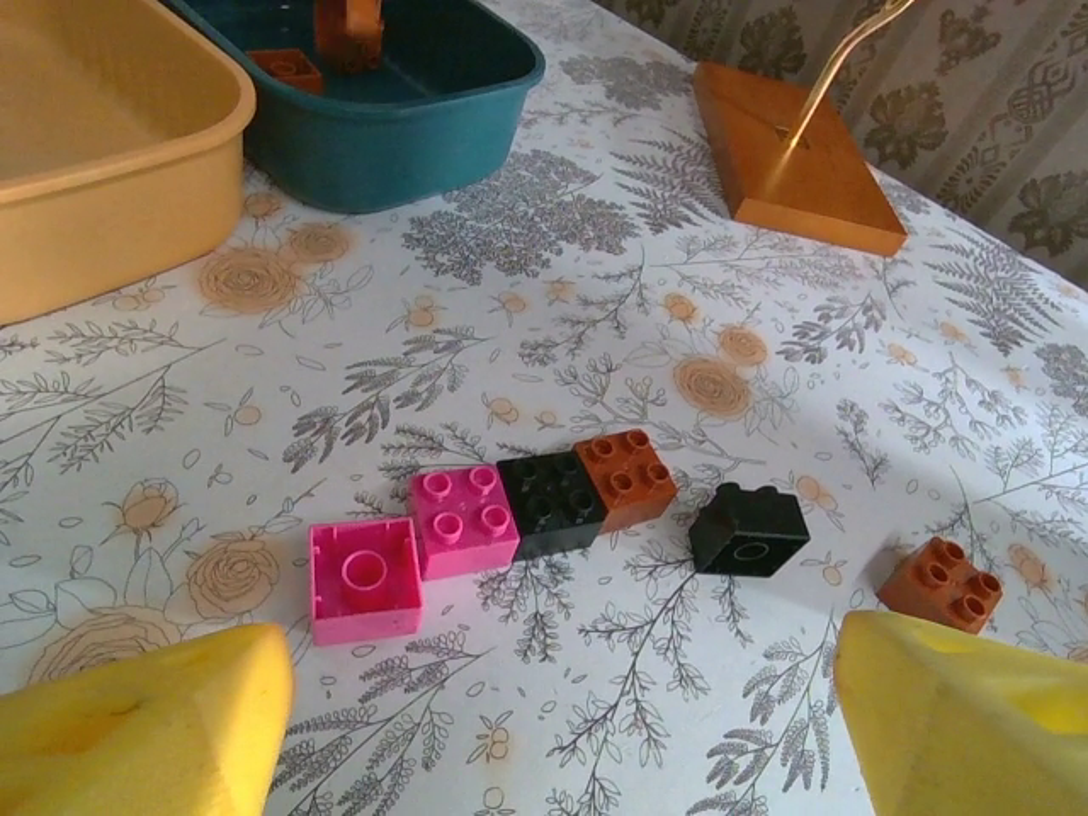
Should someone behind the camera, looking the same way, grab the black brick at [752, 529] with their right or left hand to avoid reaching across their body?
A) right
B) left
A
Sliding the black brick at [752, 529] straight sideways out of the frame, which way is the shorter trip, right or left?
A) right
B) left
A
